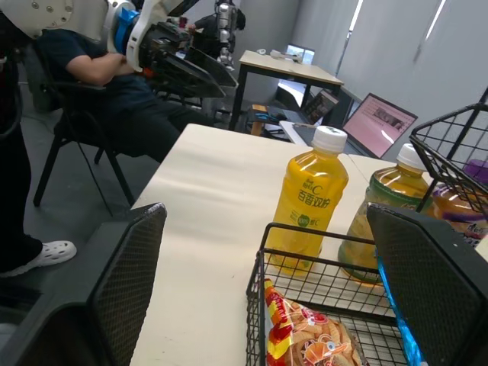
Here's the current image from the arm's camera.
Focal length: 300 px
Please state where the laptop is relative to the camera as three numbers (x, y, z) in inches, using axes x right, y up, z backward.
21.8, 10.3, -49.5
